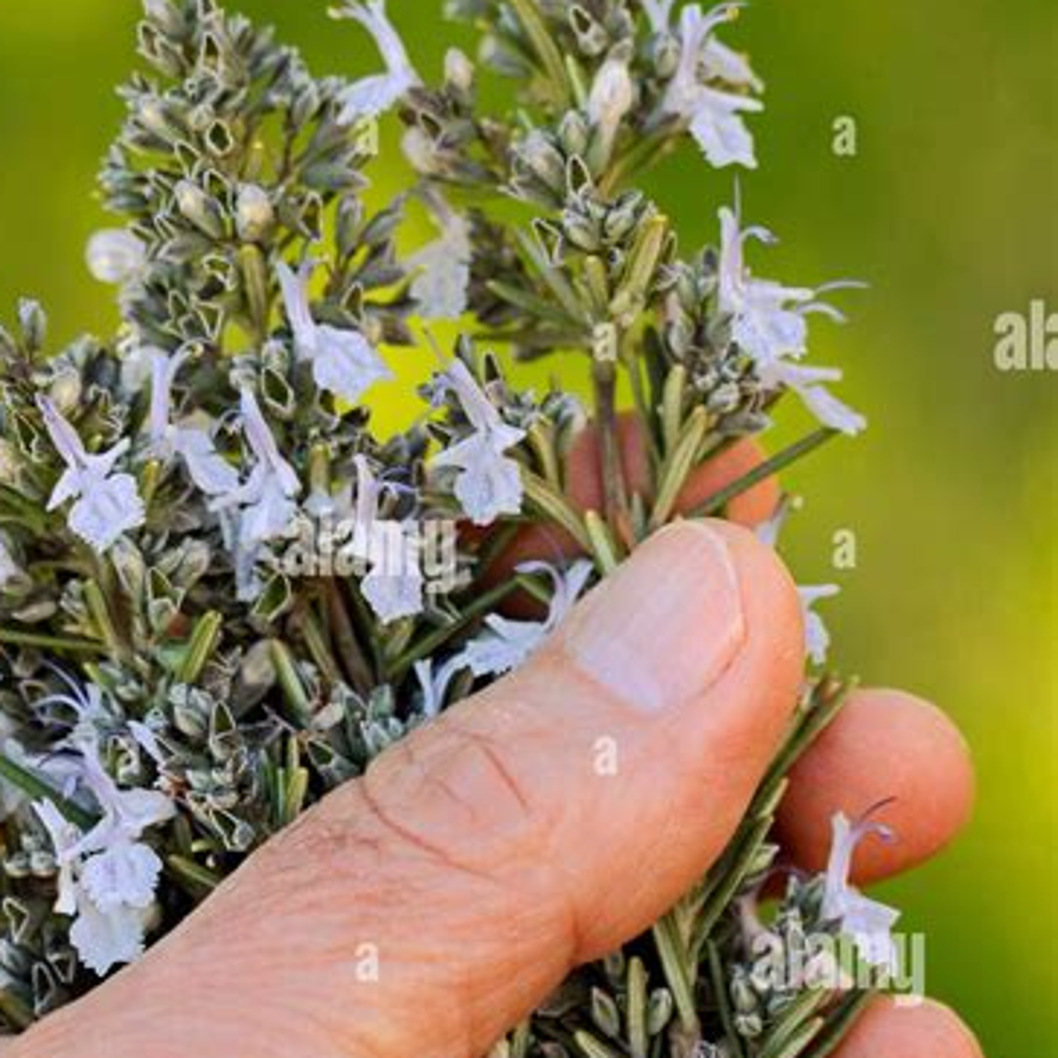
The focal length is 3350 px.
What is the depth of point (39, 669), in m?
0.304
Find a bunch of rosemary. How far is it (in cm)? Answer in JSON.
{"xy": [367, 600], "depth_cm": 29.1}
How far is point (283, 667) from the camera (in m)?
0.291
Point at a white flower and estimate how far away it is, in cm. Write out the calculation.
Position in the image: (106, 867)
Edge pixels: (94, 748), (106, 975)
Span in the image = sqrt((106 - 94)**2 + (975 - 748)**2) = 227 px
Real span ~ 1.9 cm
Depth = focal length * real span / span in the image = 3350 * 1.9 / 227 = 28.0 cm
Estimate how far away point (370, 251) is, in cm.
30.2
